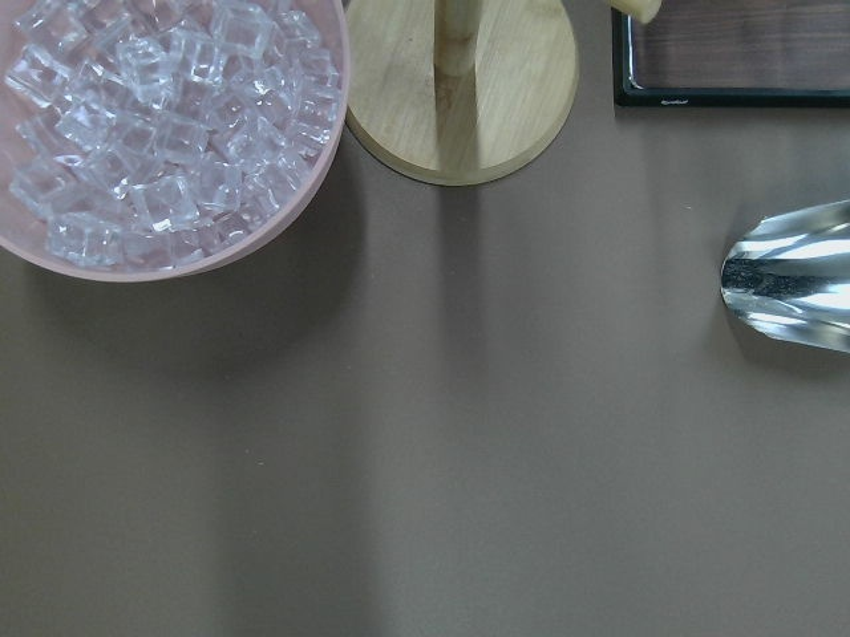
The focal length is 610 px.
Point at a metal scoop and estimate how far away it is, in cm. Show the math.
Position in the image: (797, 280)
Edge pixels: (784, 214), (784, 340)
Size in the image = 340 - 214 = 126 px
Physical size ≈ 7.5 cm
Distance from the camera = focal length × physical size / size in the image = 610 × 7.5 / 126 = 36.3 cm
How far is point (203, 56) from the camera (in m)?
0.326
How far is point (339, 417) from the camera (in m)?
0.366
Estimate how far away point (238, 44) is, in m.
0.324
